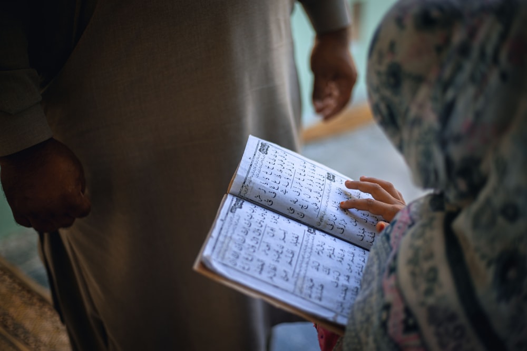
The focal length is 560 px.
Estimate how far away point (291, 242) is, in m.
0.666
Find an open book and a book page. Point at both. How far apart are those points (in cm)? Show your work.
Open book: pixel (290, 235), depth ≈ 67.6 cm
Book page: pixel (284, 259), depth ≈ 64.4 cm
Offset across the image ≈ 2.6 cm
Depth offset = 67.6 - 64.4 = 3.2 cm
Total distance = √(offset across the image² + depth offset²) = √(2.6² + 3.2²) = 4.1 cm
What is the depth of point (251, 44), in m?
0.918
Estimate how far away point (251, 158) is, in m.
0.740
